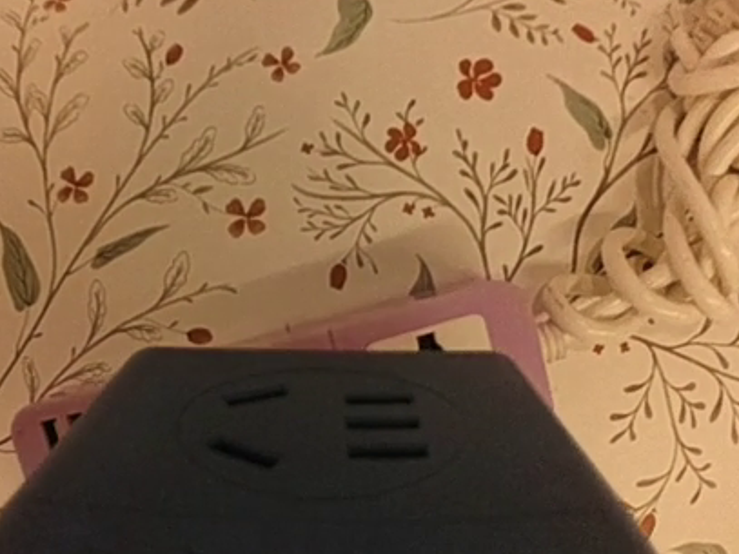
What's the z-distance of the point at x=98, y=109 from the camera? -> about 19.8 cm
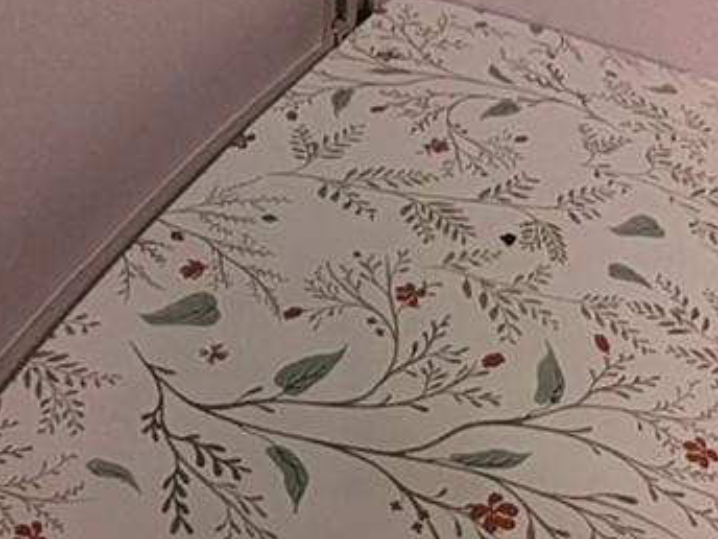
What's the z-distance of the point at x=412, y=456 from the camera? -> about 25.0 cm
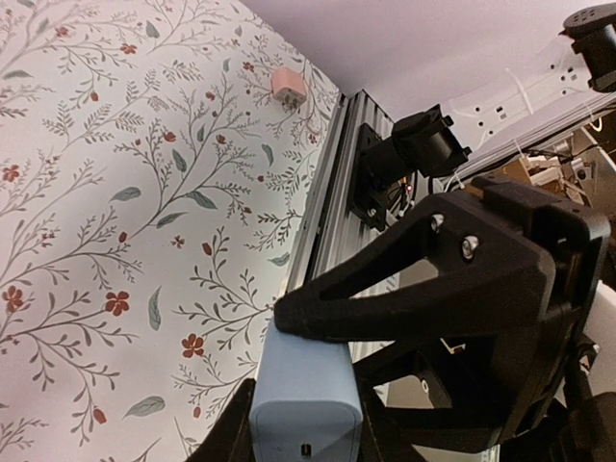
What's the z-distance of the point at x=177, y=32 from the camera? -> about 32.5 cm
